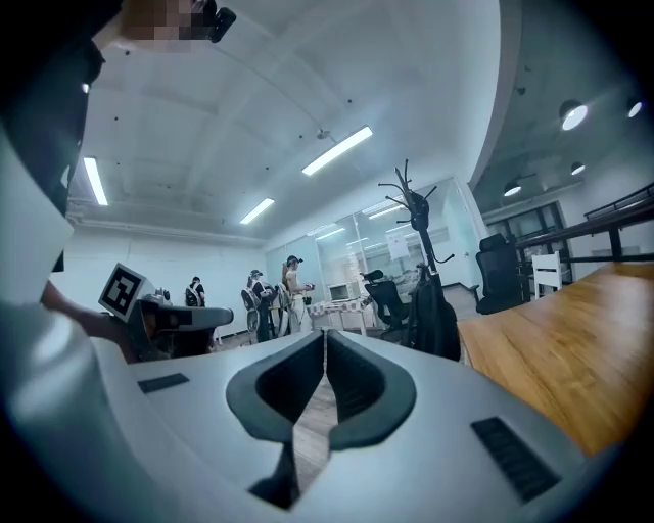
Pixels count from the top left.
> Please estimate how far the rack at column 414, row 209 lies from the dark bag at column 436, row 320. Roughly is fine.
approximately 2 feet
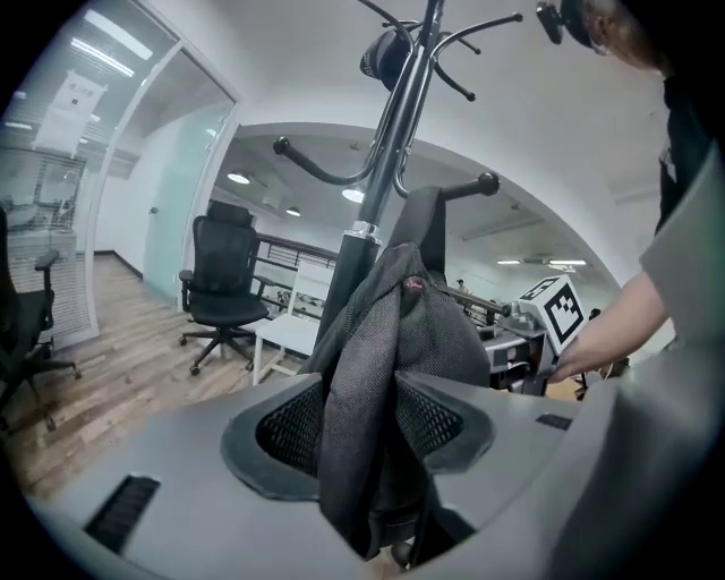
> Please estimate how far the hook at column 460, row 190 lies from pixel column 213, row 194. Roughly is fine.
approximately 18 feet
